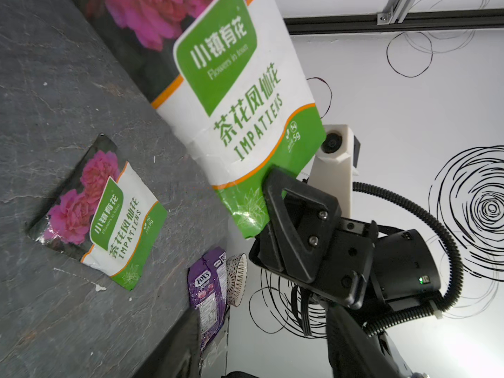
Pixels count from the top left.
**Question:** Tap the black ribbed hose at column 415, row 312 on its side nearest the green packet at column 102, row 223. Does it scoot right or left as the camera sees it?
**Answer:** right

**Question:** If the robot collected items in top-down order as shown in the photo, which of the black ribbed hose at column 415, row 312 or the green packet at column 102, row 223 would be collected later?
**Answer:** the black ribbed hose

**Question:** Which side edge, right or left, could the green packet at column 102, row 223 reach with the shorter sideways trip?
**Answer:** left

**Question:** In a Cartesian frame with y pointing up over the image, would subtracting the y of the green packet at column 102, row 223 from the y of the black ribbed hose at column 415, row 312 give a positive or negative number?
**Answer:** negative

